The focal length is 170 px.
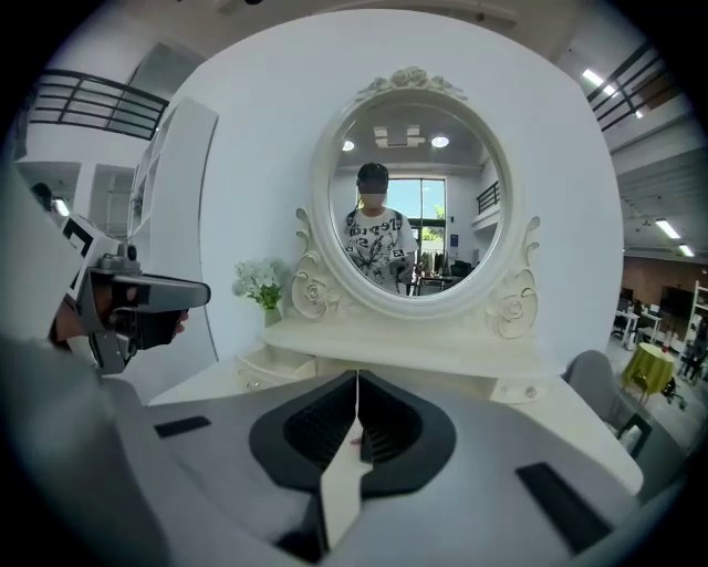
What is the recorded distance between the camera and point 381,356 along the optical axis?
0.321 metres

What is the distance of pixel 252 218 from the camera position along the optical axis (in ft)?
1.775

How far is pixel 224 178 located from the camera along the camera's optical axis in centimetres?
55.4

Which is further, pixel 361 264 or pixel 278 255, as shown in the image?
pixel 278 255

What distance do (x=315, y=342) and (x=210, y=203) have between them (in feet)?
2.727

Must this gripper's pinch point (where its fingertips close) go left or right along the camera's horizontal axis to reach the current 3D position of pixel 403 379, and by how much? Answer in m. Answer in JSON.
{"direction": "right", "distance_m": 0.126}

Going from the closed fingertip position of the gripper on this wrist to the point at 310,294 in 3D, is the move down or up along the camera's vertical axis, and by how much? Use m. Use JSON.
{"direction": "up", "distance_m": 0.035}

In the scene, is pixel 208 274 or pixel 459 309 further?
pixel 208 274

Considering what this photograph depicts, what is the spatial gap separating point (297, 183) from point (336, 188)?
6.10 inches

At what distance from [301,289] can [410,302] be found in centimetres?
30.0

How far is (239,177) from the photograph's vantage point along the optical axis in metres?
0.529

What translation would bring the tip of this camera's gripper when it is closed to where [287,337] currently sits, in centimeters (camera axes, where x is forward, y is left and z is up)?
(27.9, 16.3, -7.0)

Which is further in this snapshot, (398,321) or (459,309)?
(398,321)

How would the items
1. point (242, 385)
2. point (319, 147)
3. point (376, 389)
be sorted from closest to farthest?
point (376, 389) → point (242, 385) → point (319, 147)

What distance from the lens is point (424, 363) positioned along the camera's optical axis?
0.292 m

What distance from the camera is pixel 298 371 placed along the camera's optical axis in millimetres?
298

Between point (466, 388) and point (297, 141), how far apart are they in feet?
2.851

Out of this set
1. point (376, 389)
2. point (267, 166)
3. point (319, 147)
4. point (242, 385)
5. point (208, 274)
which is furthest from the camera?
point (208, 274)

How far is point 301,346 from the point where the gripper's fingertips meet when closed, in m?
0.278

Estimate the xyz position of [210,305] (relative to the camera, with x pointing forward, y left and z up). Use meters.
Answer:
(0.706, 0.755, -0.093)

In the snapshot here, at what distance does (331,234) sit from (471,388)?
1.665 feet

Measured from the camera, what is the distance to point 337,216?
0.427 m

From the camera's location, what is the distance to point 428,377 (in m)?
0.372

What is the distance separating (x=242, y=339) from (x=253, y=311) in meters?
0.189

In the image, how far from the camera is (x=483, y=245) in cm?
35.6

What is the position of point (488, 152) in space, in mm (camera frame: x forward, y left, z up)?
(296, -345, 352)

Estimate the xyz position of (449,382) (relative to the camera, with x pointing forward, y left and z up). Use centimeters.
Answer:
(34.1, -22.5, -23.0)
